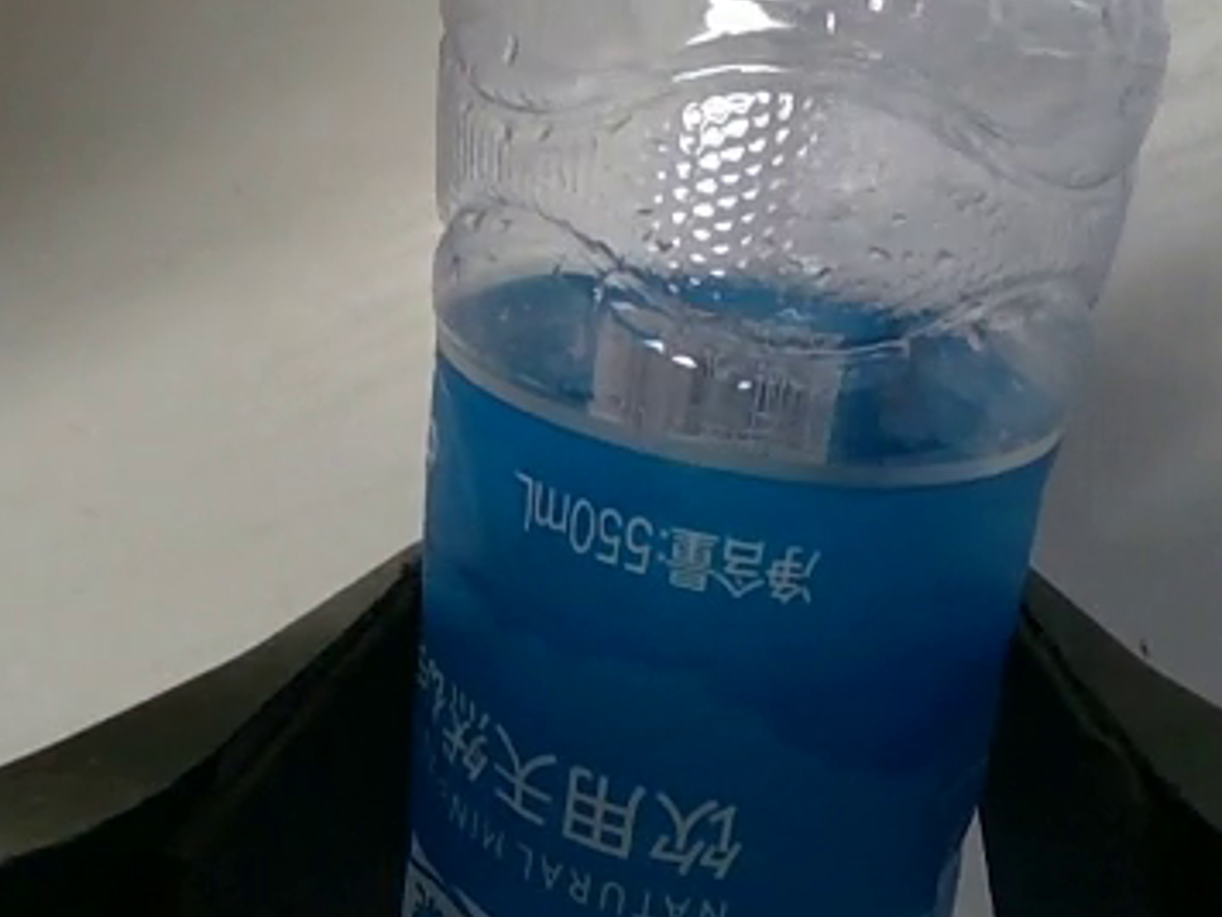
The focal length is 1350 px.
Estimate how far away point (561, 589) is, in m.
0.107
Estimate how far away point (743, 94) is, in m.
0.112
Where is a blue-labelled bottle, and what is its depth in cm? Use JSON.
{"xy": [794, 94], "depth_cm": 11.2}
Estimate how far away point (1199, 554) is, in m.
0.178
